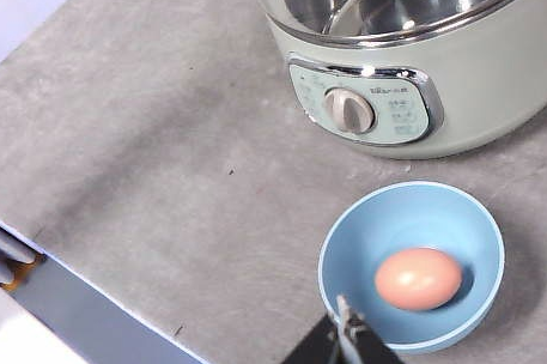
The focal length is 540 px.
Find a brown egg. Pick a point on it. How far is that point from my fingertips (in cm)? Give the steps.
Where the fingertips would meet: at (341, 325), depth: about 13.4 cm
Brown egg: at (421, 277), depth: about 34.8 cm
Ahead = object depth - fingertip depth = 34.8 - 13.4 = 21.4 cm
Right of the fingertips: about 5.2 cm
Down from the fingertips: about 1.1 cm
Straight-line distance = sqrt(ahead^2 + right^2 + down^2) = sqrt(21.4^2 + 5.2^2 + 1.1^2) = 22.1 cm
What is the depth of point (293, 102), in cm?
54.2
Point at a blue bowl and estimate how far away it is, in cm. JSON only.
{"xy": [417, 213], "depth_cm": 39.0}
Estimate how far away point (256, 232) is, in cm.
46.8
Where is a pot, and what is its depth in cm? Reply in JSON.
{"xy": [424, 43], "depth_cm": 33.5}
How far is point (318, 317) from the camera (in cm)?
40.6
